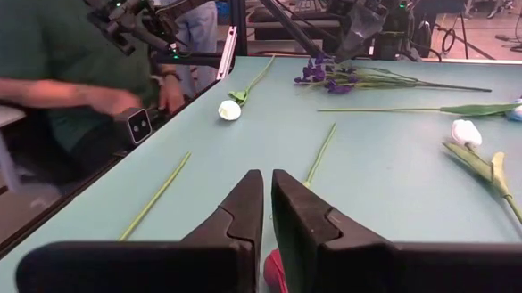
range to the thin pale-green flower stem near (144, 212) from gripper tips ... 24.6 cm
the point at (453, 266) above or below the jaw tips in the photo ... Below
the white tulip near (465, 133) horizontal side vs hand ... Right
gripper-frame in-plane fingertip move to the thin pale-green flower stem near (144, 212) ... Left by 11.6 cm, down by 13.5 cm
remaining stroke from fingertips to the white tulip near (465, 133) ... 25.8 cm
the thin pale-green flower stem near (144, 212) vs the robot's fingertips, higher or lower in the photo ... Lower
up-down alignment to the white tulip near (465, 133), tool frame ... Down by 7.4 cm
